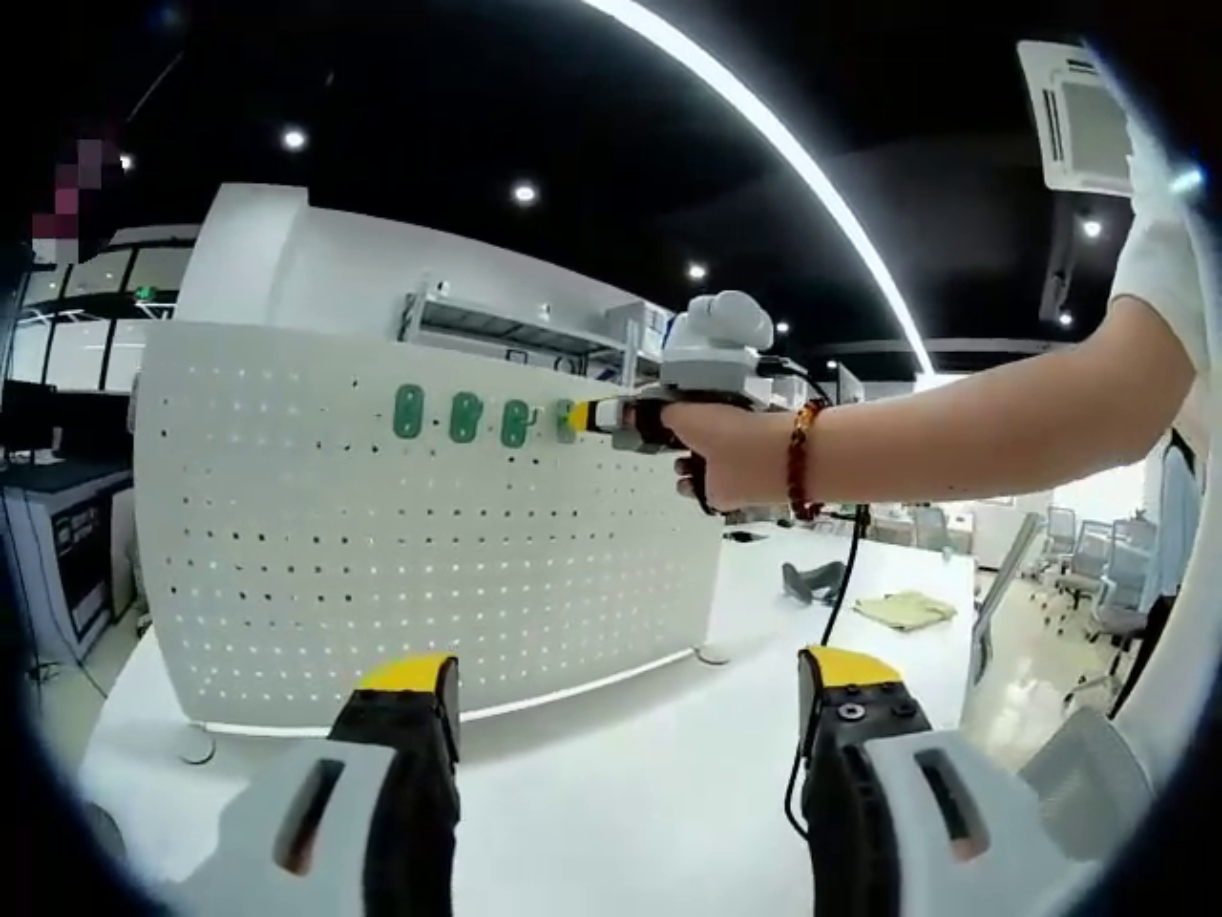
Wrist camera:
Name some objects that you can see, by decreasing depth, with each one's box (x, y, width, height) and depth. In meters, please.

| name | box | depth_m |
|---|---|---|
| gray office chair | [911, 506, 40, 44] | 2.268 |
| dark gray plastic stand | [781, 562, 65, 42] | 0.832 |
| yellow-green cloth | [853, 590, 104, 42] | 0.705 |
| green oval plastic part | [500, 399, 38, 50] | 0.370 |
| green oval plastic part | [449, 392, 34, 51] | 0.337 |
| green oval plastic part | [393, 384, 31, 55] | 0.304 |
| white pegboard | [136, 321, 584, 407] | 0.258 |
| beaded bracelet | [787, 399, 36, 123] | 0.213 |

